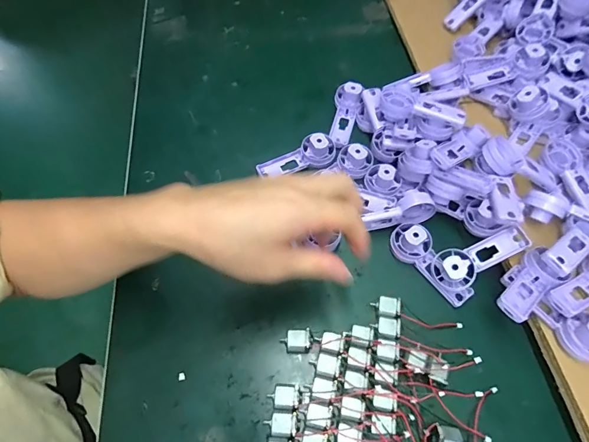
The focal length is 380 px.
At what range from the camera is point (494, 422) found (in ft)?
1.05

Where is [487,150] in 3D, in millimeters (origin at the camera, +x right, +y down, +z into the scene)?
(195, -71, 384)

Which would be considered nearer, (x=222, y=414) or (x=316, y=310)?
(x=222, y=414)

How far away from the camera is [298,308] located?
0.37 metres

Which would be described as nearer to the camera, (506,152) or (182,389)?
(182,389)

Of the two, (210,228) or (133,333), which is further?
(133,333)

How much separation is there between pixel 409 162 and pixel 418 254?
0.314 feet

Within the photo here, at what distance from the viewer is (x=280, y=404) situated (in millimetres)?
312

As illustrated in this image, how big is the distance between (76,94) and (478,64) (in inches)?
69.07

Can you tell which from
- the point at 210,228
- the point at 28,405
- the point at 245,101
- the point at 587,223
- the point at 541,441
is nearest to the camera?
the point at 210,228

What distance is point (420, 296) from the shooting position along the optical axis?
1.216ft

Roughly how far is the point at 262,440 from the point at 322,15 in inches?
22.00

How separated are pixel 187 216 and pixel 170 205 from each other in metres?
0.02

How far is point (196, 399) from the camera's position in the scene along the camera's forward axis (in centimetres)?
32.2

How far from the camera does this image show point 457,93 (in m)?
0.45

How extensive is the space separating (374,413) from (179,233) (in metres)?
0.21

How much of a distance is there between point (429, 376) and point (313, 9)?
540 mm

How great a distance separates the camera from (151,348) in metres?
0.34

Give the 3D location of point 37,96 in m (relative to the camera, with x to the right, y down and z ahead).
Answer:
(-1.136, -0.549, 1.682)

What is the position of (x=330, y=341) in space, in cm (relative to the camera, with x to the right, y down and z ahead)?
(3.1, 10.6, 33.6)

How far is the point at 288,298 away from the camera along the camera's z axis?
1.245 ft

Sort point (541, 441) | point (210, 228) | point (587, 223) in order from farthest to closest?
point (587, 223) > point (541, 441) > point (210, 228)

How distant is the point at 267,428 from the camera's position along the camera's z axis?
0.32 meters
